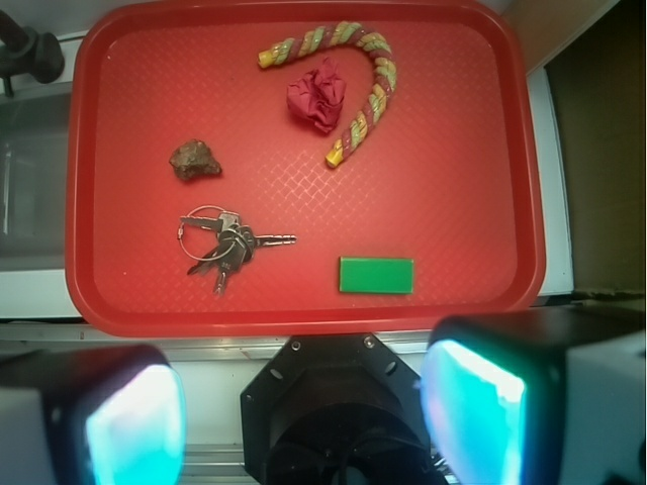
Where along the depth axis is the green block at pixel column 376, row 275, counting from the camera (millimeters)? 277
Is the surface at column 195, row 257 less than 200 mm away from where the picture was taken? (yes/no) No.
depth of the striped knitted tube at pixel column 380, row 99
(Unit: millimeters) 282
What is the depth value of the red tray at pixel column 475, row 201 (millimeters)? 290
